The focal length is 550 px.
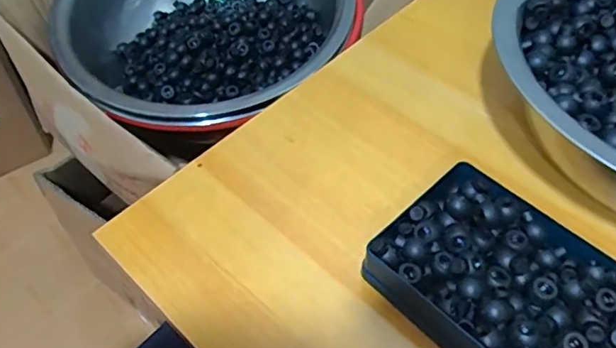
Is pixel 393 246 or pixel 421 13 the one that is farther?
pixel 421 13

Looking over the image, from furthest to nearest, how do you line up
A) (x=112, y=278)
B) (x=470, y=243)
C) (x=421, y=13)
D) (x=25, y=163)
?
(x=25, y=163) → (x=112, y=278) → (x=421, y=13) → (x=470, y=243)

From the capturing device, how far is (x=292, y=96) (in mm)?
481

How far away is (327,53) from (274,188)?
0.642 ft

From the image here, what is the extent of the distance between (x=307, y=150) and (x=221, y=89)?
18.3 centimetres

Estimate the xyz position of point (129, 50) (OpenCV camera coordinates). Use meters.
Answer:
(-0.219, -0.151, 0.653)

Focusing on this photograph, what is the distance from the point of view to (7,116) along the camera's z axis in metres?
0.942

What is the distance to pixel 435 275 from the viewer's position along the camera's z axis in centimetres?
34.7

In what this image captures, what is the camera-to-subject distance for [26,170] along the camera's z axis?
104.9 centimetres

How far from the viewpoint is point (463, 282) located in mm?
339

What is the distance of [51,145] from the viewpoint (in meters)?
1.043

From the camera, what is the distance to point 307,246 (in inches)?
15.32

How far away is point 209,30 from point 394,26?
21.4 centimetres

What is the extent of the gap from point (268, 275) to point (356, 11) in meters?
0.341

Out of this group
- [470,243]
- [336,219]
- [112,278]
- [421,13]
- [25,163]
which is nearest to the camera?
[470,243]

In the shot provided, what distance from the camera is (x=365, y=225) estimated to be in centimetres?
39.9

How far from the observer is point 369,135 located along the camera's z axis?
1.460 ft

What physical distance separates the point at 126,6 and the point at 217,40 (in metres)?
0.133

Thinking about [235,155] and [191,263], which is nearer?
[191,263]

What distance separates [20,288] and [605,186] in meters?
0.867

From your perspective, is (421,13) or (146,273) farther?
(421,13)

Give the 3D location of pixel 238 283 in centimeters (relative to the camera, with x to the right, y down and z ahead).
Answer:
(-4.6, 7.2, 36.7)

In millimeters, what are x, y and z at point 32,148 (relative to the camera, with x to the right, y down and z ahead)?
(-525, -50, 1025)
